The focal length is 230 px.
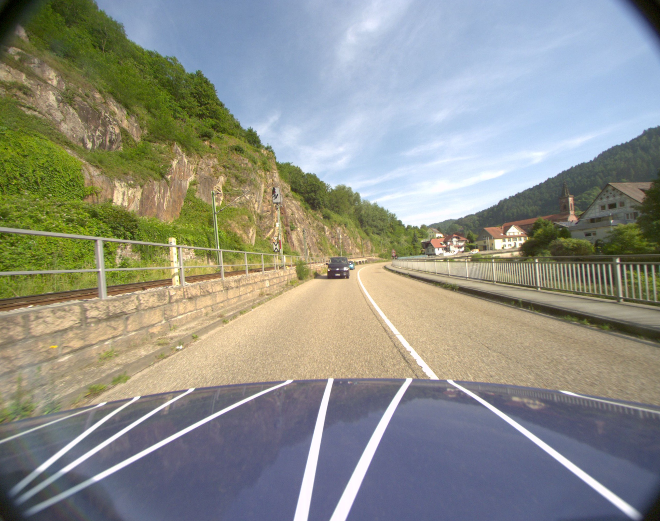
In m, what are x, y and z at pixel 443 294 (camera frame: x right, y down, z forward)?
(5.25, 1.47, 10.81)

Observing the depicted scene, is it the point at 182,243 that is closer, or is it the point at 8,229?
the point at 8,229

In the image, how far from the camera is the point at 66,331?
318cm

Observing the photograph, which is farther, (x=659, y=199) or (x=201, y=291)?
(x=659, y=199)

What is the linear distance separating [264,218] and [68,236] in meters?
32.6

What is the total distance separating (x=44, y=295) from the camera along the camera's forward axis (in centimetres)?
809

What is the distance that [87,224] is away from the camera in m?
12.1

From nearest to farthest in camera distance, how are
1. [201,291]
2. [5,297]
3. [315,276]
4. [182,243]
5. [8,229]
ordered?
[201,291], [5,297], [8,229], [182,243], [315,276]

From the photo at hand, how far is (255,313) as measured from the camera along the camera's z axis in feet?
25.6

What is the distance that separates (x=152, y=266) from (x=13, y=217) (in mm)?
6011

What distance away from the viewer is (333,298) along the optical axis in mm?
10821

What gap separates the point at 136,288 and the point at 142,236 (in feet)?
21.6

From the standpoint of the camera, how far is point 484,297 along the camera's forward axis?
29.1 feet

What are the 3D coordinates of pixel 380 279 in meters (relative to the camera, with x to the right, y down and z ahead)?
(4.03, 1.38, 19.19)

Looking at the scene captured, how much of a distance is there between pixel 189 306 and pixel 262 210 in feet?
134

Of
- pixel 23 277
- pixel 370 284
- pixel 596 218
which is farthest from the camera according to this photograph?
pixel 596 218

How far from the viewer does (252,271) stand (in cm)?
2132

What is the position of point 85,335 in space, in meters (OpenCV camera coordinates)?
(-3.63, 1.06, 3.43)

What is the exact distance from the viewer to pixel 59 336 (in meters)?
3.12

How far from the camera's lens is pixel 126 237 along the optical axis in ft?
44.4

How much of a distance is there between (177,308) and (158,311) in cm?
53

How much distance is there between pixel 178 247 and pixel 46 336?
56.2ft

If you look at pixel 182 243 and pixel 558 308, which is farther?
pixel 182 243
